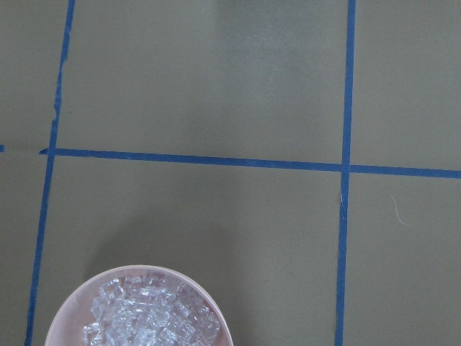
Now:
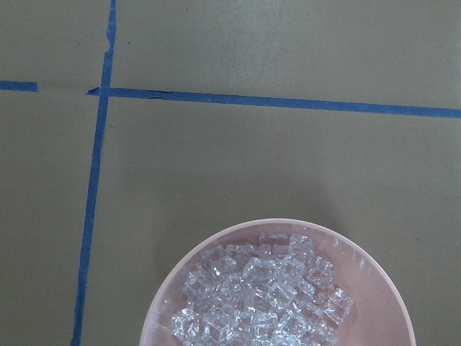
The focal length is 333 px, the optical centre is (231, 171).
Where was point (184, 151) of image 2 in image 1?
[109, 199]
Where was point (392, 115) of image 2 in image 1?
[277, 169]
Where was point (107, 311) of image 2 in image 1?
[50, 319]
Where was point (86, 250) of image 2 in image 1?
[36, 273]
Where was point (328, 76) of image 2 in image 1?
[225, 137]
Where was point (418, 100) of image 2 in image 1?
[300, 156]
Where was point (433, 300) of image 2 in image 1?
[303, 325]
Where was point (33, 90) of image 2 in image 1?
[1, 151]
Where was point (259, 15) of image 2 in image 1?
[172, 86]
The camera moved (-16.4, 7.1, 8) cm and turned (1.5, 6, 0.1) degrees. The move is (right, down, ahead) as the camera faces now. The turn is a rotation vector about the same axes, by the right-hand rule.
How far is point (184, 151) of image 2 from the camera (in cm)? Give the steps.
Match in image 1: (109, 199)
Lens distortion: small
Corrected for the turn = (109, 199) rotated by (-1.5, -6, -0.1) degrees = (67, 210)
Parallax in x = 67 - 184 = -117 px
Pixels from centre = 67 - 231 = -164 px
Depth = (focal length × move right - pixels from centre × move ahead) / parallax = (333 × (-16.4) - (-164) × 8) / (-117) = (-5461.2 - (-1312)) / (-117) = -4149.2 / (-117) = 35.5 cm
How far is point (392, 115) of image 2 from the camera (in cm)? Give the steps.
Match in image 1: (277, 169)
Lens distortion: small
Corrected for the turn = (277, 169) rotated by (-1.5, -6, -0.1) degrees = (242, 178)
Parallax in x = 242 - 392 = -150 px
Pixels from centre = 242 - 231 = 11 px
Depth = (focal length × move right - pixels from centre × move ahead) / parallax = (333 × (-16.4) - 11 × 8) / (-150) = (-5461.2 - 88) / (-150) = -5549.2 / (-150) = 37.0 cm
